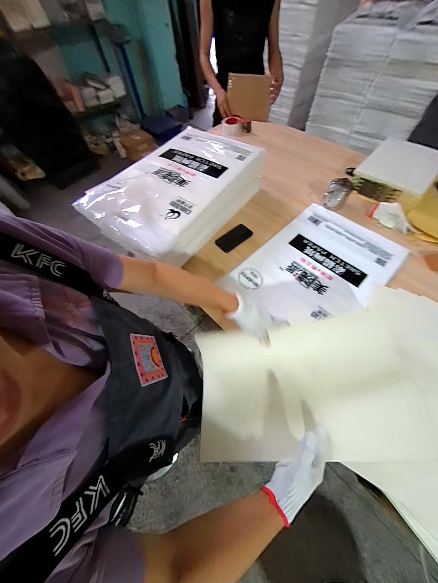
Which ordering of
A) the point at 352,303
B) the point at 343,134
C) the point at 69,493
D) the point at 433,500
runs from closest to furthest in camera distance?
1. the point at 69,493
2. the point at 433,500
3. the point at 352,303
4. the point at 343,134

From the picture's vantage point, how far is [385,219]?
733 mm

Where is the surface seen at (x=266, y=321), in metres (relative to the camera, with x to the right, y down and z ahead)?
(0.107, 0.068, 0.415)

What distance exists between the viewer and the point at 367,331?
0.530 m

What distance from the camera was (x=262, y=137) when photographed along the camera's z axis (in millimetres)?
1075

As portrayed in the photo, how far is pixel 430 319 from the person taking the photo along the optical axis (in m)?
0.524

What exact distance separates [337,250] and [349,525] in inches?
52.35

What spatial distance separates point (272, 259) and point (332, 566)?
1.433 m

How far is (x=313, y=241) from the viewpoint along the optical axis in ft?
2.345

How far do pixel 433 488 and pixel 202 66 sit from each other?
200.1cm

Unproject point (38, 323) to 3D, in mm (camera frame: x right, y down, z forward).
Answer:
(-165, 29, 168)

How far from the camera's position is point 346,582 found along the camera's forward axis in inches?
32.32

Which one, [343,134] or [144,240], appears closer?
[144,240]

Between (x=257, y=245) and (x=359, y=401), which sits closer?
(x=359, y=401)

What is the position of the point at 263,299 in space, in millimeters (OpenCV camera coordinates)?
(151, 28, 624)

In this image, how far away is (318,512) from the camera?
0.885 m

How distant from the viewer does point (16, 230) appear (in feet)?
0.658

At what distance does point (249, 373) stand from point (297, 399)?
130 millimetres

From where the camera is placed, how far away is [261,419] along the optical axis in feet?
1.453

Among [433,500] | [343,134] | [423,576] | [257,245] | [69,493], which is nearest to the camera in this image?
[69,493]

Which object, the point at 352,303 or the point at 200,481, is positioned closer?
the point at 352,303

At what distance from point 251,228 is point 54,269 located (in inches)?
26.89

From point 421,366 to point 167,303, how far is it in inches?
56.21
